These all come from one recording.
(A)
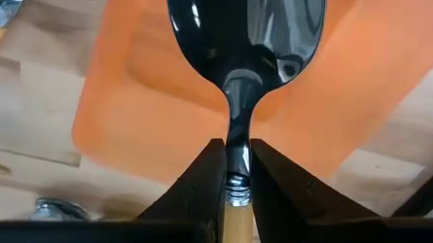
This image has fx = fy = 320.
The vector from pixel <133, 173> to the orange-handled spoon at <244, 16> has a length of 0.20 m.
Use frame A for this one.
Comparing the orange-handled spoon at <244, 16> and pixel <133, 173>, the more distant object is pixel <133, 173>.
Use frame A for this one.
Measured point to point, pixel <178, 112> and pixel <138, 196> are 0.10 m apart.
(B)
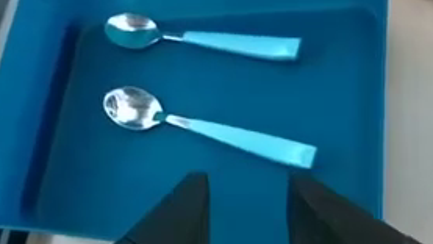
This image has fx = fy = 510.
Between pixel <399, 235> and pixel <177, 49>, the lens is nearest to pixel <399, 235>.
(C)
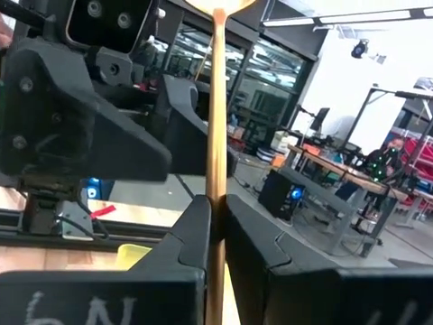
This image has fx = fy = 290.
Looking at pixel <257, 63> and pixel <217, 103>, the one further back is pixel <257, 63>.
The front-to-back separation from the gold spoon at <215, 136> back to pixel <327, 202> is 3.19 m.
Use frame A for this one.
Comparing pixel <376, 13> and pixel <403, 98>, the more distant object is pixel <403, 98>.
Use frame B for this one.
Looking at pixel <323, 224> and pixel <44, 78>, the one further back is pixel <44, 78>.
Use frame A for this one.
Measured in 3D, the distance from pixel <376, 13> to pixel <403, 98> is 0.07 m.
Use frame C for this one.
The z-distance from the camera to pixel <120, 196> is 2.67 m.
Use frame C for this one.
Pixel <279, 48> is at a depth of 5.39 m.
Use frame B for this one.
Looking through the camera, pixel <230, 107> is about 0.34 m away.
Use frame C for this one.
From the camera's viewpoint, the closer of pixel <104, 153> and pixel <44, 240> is pixel <104, 153>.
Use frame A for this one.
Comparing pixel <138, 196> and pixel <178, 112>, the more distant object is pixel <138, 196>.
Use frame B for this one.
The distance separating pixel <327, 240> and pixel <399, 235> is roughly 0.01 m.
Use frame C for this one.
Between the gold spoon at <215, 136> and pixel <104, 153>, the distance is 0.04 m.
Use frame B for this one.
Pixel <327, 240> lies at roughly 0.08 m from the camera.
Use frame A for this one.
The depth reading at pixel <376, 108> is 0.22 m.
